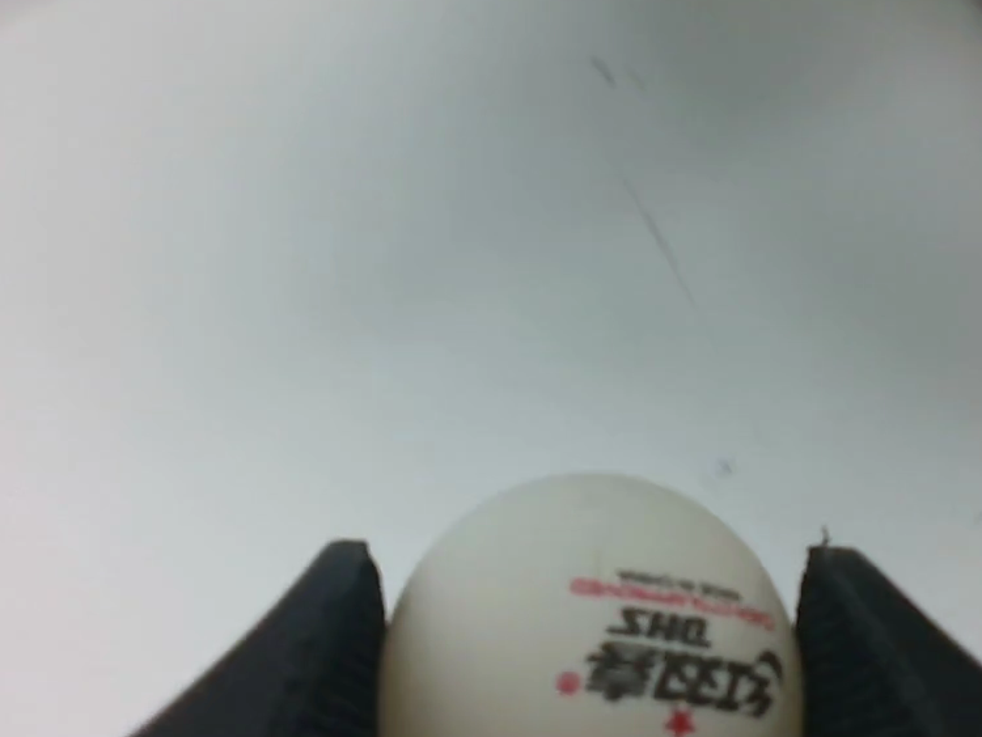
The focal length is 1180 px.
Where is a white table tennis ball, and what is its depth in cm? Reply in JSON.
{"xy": [592, 677], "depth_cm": 9.5}
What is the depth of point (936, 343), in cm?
21.0
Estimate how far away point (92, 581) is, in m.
0.210
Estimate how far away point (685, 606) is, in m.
0.099
